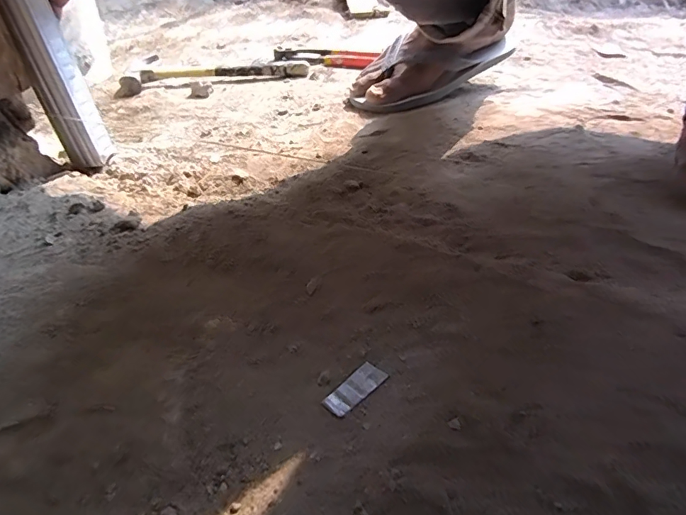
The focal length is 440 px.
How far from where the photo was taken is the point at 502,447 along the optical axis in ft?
0.524

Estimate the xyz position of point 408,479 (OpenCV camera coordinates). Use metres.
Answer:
(0.023, 0.076, 0.151)

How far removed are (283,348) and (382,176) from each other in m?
0.229

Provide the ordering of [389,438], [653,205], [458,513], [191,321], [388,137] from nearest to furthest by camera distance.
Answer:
[458,513] → [389,438] → [191,321] → [653,205] → [388,137]

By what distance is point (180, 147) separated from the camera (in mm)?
442

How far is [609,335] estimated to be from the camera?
19.9 cm

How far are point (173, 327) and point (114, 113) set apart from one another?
0.425 m

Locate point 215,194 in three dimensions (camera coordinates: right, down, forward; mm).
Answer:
(-105, -51, 358)

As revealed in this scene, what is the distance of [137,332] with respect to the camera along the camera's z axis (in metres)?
0.209

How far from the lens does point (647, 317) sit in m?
0.206

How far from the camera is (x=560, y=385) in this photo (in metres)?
0.179

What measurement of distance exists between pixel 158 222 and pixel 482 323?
21.1 cm

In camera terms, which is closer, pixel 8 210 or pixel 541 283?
pixel 541 283

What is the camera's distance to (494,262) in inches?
11.31

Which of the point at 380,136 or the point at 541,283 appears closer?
the point at 541,283

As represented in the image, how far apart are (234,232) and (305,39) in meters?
0.746

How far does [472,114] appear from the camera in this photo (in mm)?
511

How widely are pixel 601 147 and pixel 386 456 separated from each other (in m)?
0.403

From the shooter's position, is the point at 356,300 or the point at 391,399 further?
the point at 356,300

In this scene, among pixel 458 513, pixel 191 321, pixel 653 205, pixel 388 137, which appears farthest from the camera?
pixel 388 137

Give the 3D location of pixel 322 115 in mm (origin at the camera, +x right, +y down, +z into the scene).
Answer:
(-25, -168, 522)

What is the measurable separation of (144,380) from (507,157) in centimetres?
36.1

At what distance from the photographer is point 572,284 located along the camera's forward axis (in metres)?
0.232
